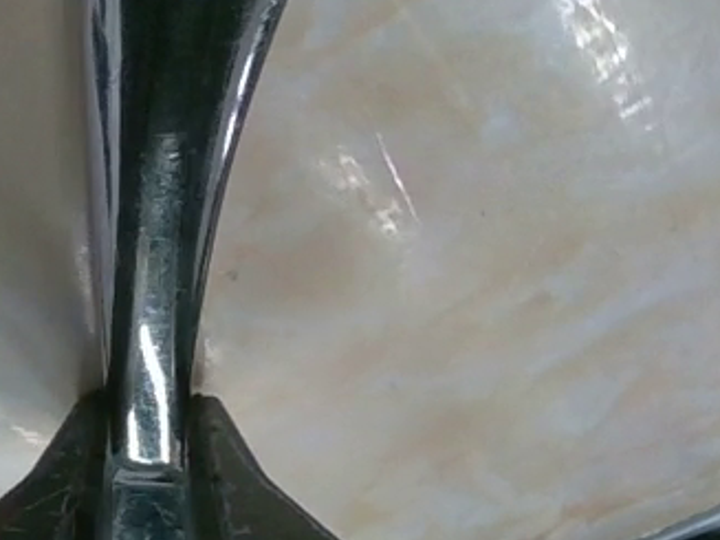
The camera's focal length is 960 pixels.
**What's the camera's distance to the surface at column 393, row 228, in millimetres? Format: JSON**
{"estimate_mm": 133}

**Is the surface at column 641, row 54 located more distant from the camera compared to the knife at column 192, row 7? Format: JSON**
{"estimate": true}

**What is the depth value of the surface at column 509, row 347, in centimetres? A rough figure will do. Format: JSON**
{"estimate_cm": 17}

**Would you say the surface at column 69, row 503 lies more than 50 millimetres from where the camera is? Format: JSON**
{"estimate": true}

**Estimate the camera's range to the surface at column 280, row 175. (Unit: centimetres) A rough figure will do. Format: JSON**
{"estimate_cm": 12}

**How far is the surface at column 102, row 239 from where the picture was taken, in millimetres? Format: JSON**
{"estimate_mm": 110}

